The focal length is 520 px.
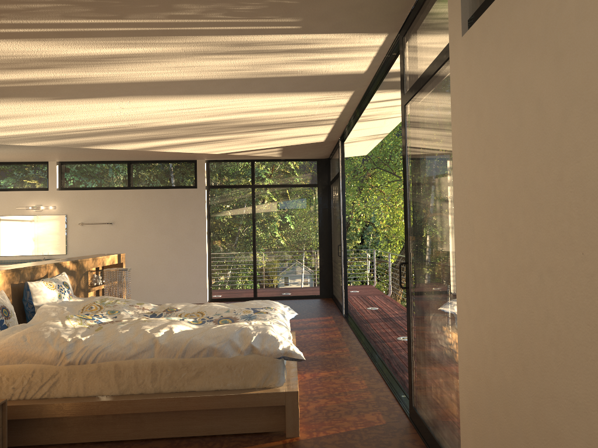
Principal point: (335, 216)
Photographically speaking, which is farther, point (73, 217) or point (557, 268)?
point (73, 217)

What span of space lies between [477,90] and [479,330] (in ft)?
2.97

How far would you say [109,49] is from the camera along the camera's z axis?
9.14 ft

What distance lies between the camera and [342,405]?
11.6ft

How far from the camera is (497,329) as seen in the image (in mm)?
1780

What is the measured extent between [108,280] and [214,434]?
288 cm

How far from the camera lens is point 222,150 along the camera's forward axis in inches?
256

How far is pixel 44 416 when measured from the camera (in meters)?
2.90

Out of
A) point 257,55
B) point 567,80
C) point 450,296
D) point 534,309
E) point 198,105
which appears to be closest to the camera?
point 567,80

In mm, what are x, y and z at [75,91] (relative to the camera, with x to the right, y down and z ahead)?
(-1694, -812, 3363)

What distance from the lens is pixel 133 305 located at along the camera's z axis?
4.16m

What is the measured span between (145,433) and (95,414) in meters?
0.31

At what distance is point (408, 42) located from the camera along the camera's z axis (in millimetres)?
3118

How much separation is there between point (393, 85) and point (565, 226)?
3.63 meters

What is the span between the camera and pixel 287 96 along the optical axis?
444 centimetres

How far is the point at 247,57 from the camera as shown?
330 centimetres

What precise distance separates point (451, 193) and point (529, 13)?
0.98m

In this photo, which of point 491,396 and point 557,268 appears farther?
point 491,396

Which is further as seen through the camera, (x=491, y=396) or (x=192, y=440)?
(x=192, y=440)

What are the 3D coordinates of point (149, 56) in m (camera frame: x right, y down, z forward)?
(-1.07, -0.93, 2.99)

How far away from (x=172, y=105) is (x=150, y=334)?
1.86m

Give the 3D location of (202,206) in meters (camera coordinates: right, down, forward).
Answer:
(-2.28, -0.16, 8.91)

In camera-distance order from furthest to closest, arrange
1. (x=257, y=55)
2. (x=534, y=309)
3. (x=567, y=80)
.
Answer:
(x=257, y=55), (x=534, y=309), (x=567, y=80)
